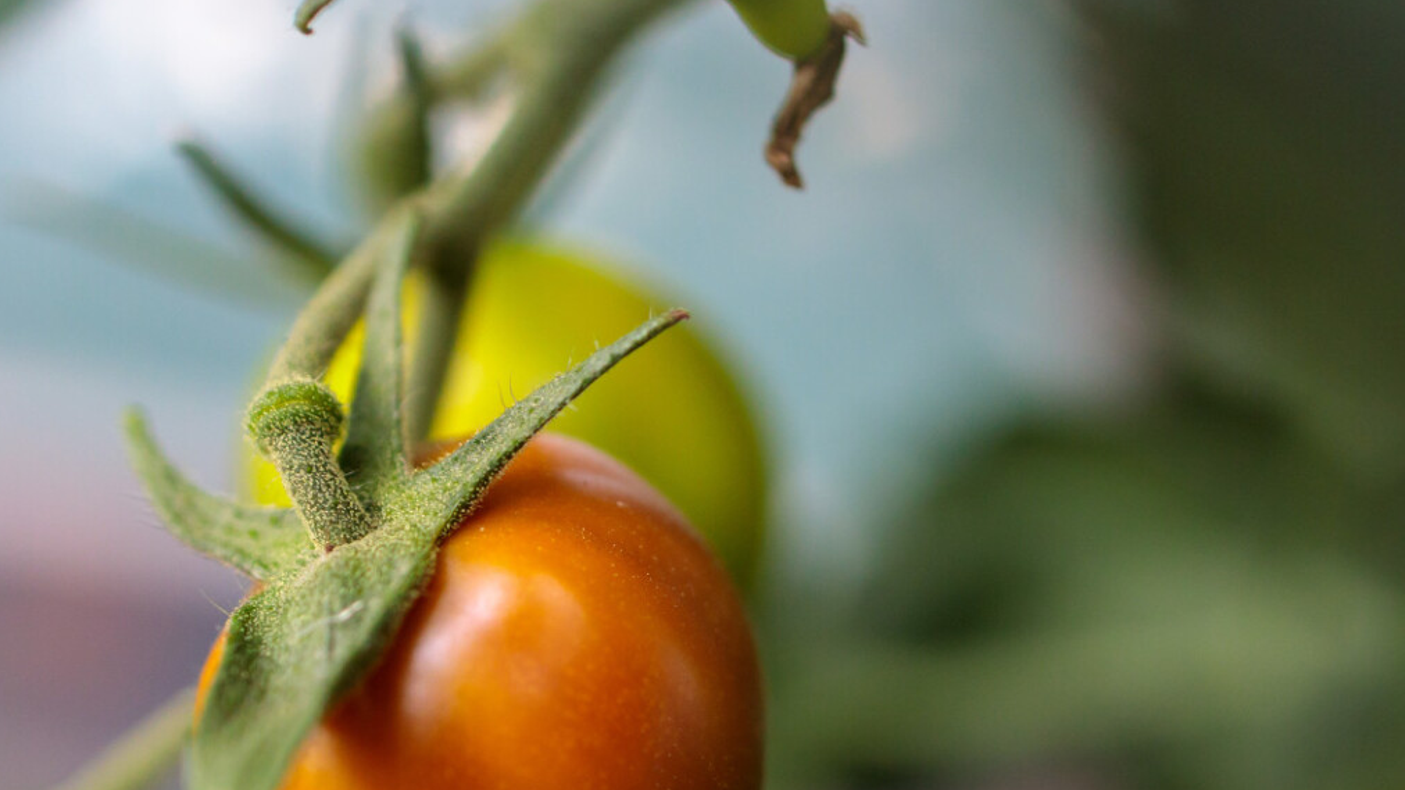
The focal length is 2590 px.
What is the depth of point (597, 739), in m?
0.13
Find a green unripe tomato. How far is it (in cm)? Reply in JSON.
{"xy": [618, 408], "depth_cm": 17.9}
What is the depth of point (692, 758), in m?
0.13
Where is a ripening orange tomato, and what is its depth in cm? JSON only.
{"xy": [528, 762], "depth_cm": 12.7}
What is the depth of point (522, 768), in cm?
12.7
